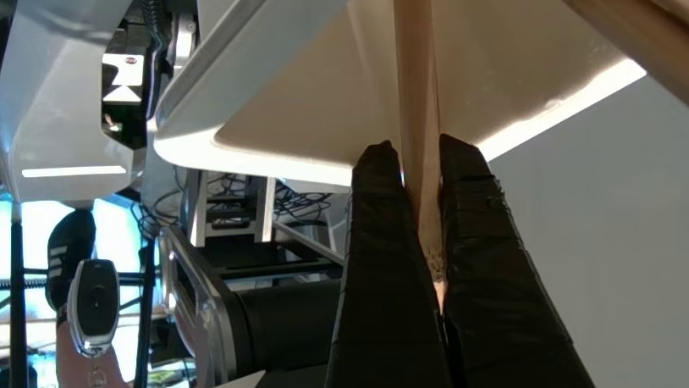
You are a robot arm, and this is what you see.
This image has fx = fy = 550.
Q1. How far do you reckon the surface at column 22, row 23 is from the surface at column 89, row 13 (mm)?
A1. 73mm

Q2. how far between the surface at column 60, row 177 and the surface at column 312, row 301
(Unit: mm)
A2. 475mm

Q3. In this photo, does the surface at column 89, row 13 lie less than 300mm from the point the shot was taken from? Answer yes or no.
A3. No

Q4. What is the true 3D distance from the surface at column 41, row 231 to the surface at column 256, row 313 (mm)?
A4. 1245mm

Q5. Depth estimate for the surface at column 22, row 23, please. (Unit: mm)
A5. 529mm

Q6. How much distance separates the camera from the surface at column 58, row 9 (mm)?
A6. 508mm

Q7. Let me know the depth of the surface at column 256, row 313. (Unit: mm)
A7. 453mm

